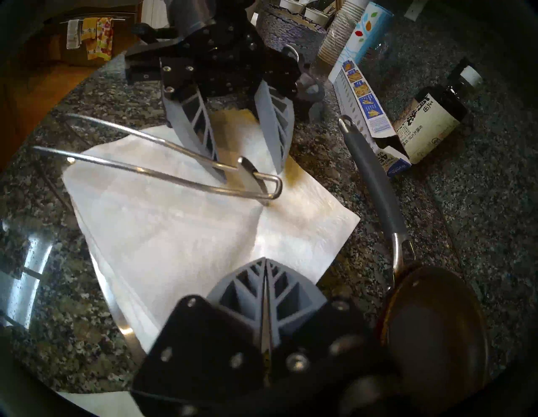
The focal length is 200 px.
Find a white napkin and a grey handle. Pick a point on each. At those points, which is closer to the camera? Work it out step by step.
White napkin: pixel (163, 241), depth ~ 11.0 cm
Grey handle: pixel (381, 193), depth ~ 19.7 cm
Comparison: 11.0 < 19.7
Answer: white napkin
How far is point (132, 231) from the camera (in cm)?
10.9
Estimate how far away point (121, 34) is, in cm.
130.1
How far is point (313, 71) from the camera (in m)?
0.49
